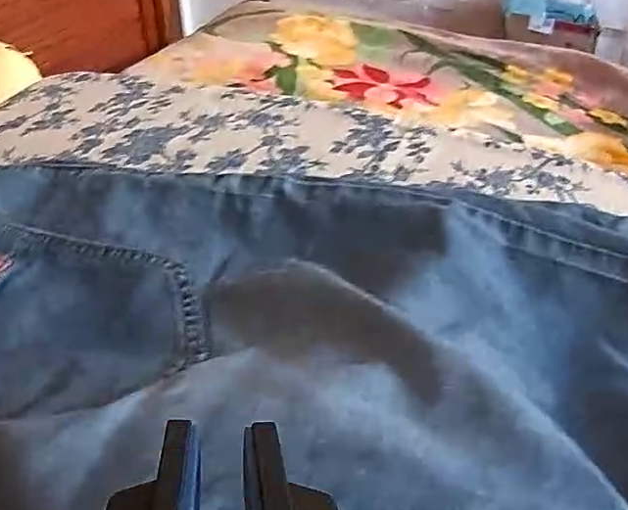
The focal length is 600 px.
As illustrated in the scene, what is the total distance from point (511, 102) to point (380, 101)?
25.8cm

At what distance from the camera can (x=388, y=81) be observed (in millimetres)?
1096

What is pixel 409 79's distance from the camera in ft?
3.630

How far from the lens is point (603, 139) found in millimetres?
982

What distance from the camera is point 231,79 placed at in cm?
104.9

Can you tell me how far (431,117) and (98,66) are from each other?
761mm

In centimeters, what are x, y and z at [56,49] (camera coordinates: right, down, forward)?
(-51.7, -43.7, 114.1)

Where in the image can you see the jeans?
(274, 325)

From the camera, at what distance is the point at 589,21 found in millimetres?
1752

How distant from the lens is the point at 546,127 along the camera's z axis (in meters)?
0.999

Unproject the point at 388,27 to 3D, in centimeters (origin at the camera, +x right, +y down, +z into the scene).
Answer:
(18.1, -51.6, 132.9)

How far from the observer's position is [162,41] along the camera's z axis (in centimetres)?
147.9

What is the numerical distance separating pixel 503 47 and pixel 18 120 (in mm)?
1100

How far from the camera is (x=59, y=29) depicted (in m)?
1.129
